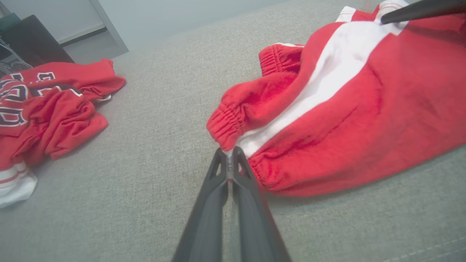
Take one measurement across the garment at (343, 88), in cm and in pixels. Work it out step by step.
Real size ≈ 12.4 cm
Edges: (319, 29), (380, 178)
Apparent size = √((380 - 319)² + (178 - 29)²) = 161 px
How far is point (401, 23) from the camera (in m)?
0.182
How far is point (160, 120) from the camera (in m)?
0.197
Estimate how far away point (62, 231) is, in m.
0.153
